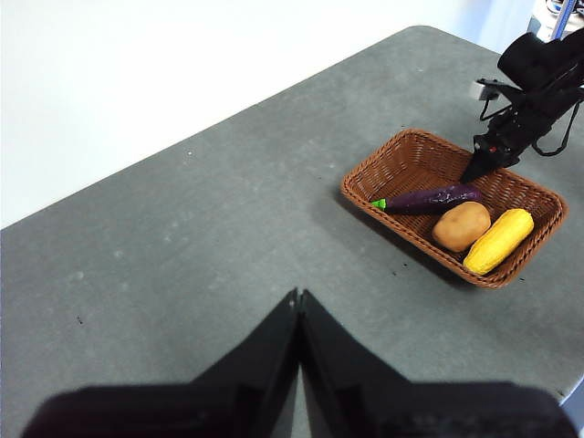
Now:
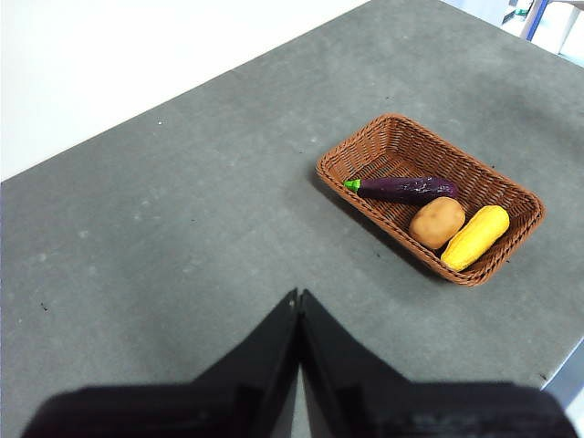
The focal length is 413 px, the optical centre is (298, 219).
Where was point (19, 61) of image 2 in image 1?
[66, 98]
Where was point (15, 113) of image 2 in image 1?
[60, 145]
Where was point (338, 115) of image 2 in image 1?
[356, 143]
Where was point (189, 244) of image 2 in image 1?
[214, 262]
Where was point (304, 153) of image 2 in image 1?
[322, 178]
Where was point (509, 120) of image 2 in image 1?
hidden
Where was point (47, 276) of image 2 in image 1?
[84, 292]
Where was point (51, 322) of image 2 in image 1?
[86, 334]
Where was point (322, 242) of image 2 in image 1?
[340, 260]
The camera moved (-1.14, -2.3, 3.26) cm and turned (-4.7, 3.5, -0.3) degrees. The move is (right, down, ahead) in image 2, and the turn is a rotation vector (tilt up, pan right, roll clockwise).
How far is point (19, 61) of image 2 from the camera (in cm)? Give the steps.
In image 1: (66, 98)
Lens distortion: small
Without the rotation = (66, 98) rotated by (4.7, -3.5, 0.3) degrees = (25, 53)
Disparity in y = 53 - 61 = -8 px, too small to triangulate
Depth by eye ≈ 63.0 cm
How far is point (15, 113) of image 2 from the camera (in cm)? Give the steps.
In image 1: (60, 145)
Lens distortion: small
Without the rotation = (60, 145) rotated by (4.7, -3.5, 0.3) degrees = (21, 104)
Disparity in y = 104 - 113 = -9 px, too small to triangulate
Depth by eye ≈ 67.4 cm
